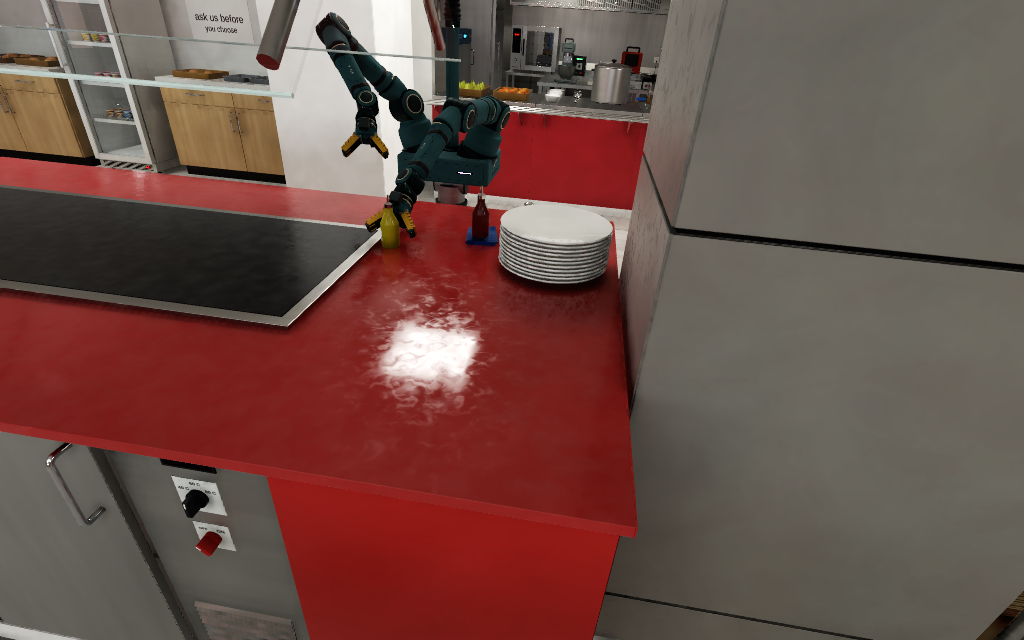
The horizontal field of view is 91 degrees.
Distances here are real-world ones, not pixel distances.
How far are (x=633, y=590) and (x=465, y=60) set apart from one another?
6.043 metres

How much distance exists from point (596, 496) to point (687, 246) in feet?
1.320

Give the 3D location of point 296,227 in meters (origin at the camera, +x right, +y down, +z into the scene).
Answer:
(-0.646, -0.277, 1.502)

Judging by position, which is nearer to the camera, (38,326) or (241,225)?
(38,326)

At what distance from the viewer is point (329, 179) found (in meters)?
3.657

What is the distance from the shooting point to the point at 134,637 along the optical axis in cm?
116.1

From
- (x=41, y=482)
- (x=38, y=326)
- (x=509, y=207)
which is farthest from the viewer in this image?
(x=509, y=207)

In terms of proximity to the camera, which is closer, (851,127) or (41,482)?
(851,127)

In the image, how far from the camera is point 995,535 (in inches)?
38.19

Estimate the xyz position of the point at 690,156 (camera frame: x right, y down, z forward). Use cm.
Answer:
(25.6, -23.4, 71.7)

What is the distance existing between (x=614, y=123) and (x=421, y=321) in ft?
12.079

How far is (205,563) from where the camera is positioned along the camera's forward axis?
39.20 inches

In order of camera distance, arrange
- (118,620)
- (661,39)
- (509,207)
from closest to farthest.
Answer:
1. (118,620)
2. (509,207)
3. (661,39)

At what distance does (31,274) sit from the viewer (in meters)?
1.154

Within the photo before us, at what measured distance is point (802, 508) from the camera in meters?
1.010

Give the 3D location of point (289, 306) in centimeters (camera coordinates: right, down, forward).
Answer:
(-48.8, -3.0, 109.9)

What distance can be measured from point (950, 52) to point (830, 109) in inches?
5.31

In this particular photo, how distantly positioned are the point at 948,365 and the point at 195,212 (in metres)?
1.896

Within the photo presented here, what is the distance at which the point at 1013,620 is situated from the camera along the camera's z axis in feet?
3.886

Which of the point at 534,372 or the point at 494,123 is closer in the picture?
the point at 534,372

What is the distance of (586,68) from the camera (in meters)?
8.765

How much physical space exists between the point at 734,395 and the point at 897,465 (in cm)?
33.8

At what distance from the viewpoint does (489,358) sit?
99.8cm
